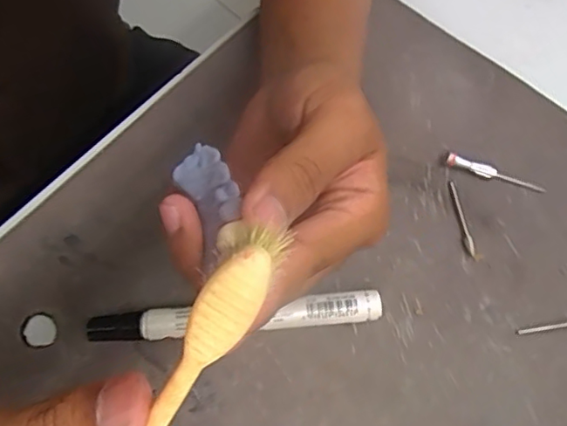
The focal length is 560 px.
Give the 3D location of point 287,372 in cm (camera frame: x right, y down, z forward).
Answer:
(0.2, 8.0, 28.2)

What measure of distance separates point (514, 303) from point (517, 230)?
4.2 centimetres

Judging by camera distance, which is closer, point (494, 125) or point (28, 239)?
point (28, 239)

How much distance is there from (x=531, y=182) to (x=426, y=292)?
0.302 feet

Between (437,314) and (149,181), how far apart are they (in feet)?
0.572

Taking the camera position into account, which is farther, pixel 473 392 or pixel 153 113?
pixel 153 113

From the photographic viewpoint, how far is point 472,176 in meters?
0.323

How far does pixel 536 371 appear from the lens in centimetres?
28.8

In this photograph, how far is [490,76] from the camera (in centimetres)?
34.5

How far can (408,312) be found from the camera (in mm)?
295

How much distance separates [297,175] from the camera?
18.9cm

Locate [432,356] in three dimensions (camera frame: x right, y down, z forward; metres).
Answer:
(0.076, 0.073, 0.289)

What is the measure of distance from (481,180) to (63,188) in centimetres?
23.8

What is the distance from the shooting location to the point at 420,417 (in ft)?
0.912

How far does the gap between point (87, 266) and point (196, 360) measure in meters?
0.189

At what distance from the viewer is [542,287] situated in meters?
0.303

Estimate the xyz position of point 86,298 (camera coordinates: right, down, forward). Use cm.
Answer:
(-10.2, 4.5, 29.0)

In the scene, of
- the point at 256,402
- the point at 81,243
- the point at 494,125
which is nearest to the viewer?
the point at 256,402

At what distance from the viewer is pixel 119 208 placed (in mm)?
314

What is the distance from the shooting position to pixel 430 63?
0.354 meters

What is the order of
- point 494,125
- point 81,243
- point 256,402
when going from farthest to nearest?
point 494,125, point 81,243, point 256,402

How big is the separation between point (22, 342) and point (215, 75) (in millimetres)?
183

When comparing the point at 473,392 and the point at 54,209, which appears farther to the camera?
the point at 54,209
